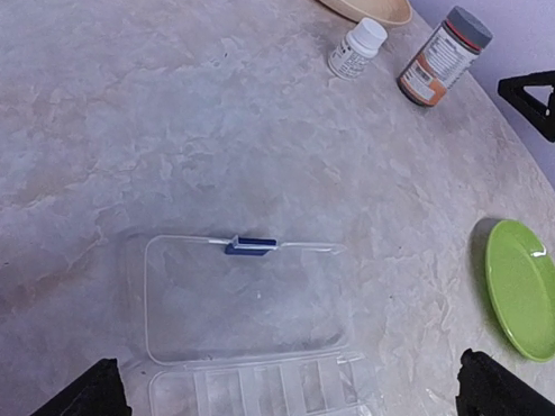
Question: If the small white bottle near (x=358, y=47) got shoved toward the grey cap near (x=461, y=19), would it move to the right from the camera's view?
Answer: yes

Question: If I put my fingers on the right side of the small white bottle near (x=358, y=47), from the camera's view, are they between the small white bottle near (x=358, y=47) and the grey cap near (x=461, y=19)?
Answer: yes

